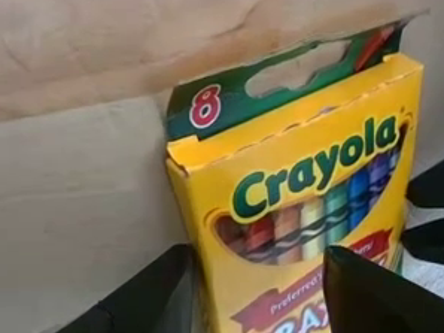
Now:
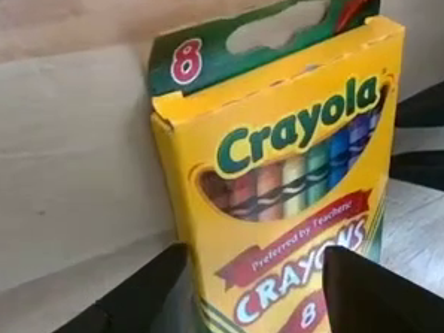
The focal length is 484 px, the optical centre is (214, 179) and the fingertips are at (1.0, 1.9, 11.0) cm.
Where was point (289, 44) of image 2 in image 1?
[308, 84]
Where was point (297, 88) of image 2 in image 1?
[313, 130]
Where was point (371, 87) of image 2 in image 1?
[390, 126]
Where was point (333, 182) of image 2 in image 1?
[353, 223]
